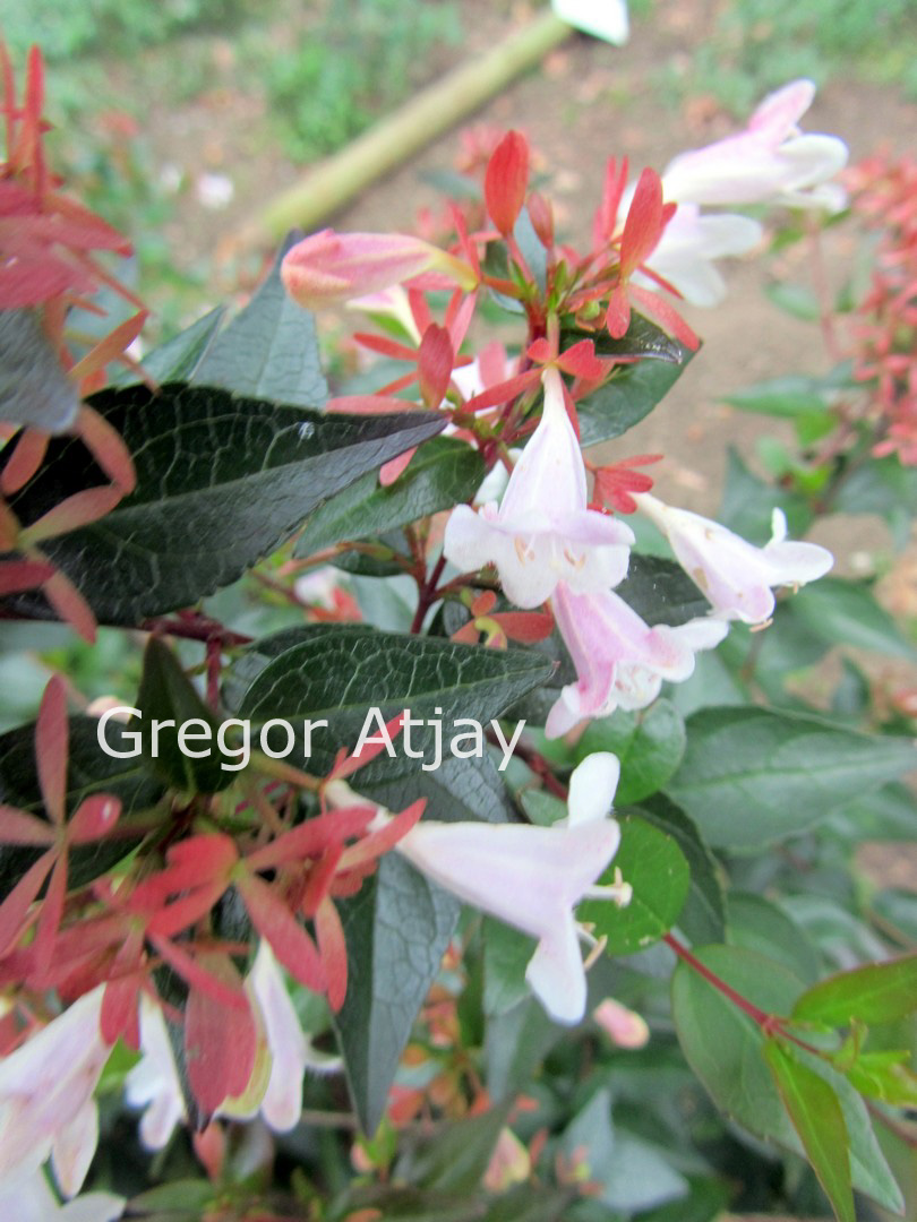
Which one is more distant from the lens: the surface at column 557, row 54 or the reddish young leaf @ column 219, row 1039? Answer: The surface at column 557, row 54.
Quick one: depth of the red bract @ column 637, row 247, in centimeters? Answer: 11.1 cm.
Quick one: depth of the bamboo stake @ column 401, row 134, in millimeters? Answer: 800 mm.
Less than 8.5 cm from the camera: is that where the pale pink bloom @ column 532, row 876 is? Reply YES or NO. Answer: NO.
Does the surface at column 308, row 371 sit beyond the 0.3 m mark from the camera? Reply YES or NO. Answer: NO.
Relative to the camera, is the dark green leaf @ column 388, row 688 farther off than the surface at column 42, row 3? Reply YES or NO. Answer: NO.
